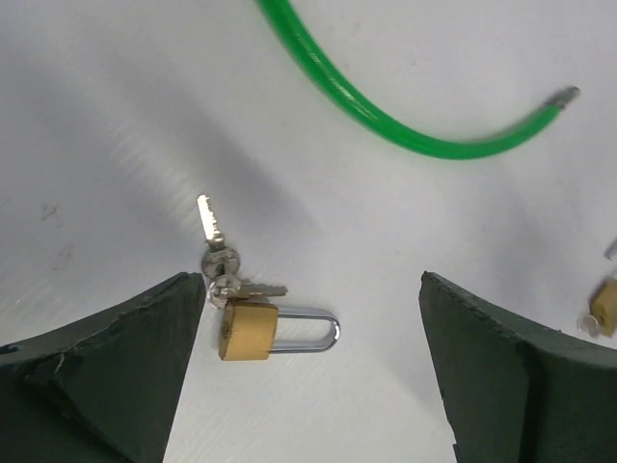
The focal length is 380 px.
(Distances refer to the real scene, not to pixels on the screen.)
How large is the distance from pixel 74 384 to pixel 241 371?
145mm

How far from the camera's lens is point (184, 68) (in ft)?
0.558

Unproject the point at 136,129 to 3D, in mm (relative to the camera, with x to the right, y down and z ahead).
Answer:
(-76, -46, 165)

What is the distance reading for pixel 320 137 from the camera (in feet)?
0.681

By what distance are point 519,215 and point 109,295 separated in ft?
0.964

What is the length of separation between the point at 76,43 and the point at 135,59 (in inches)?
0.85

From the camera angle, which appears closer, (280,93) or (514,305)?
(280,93)

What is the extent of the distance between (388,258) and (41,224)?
18.5cm

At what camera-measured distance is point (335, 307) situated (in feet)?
0.756

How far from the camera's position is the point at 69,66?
0.150 metres

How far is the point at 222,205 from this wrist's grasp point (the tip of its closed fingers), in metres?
0.067

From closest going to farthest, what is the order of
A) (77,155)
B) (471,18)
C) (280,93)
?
(77,155), (280,93), (471,18)

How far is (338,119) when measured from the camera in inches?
8.31

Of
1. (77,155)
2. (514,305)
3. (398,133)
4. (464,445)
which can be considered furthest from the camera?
(514,305)

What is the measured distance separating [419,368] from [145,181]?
8.79 inches

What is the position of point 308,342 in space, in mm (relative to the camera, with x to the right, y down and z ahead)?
(-1, 64, 225)

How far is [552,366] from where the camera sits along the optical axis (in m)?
0.065

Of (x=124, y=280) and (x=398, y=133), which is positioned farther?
(x=398, y=133)

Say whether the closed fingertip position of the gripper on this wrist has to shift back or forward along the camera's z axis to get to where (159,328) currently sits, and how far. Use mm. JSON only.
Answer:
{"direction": "back", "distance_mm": 41}

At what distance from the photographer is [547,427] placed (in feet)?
0.219

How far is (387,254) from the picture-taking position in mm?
243

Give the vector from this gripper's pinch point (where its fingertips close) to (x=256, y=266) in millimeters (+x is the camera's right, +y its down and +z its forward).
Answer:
(-28, -1, 53)

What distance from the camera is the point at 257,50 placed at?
0.184 meters

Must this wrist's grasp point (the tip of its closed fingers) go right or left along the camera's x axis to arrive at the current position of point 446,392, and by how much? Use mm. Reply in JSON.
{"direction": "right", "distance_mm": 43}

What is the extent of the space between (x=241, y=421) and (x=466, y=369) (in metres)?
0.154

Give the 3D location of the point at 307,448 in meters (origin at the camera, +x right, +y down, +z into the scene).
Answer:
(-0.001, 0.135, 0.238)

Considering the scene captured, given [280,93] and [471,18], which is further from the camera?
[471,18]
